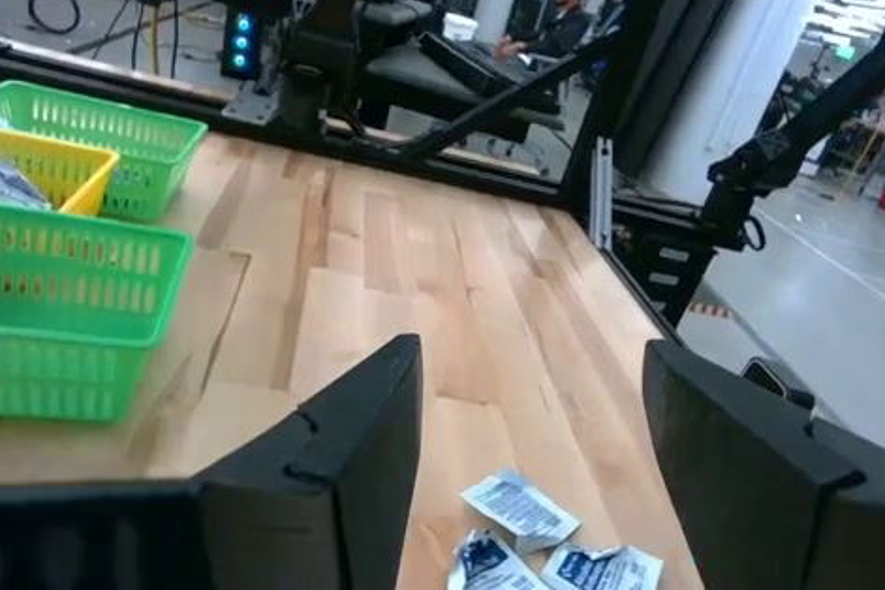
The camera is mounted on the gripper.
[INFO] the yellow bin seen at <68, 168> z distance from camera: 421 mm.
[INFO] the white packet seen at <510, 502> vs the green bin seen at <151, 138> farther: The green bin.
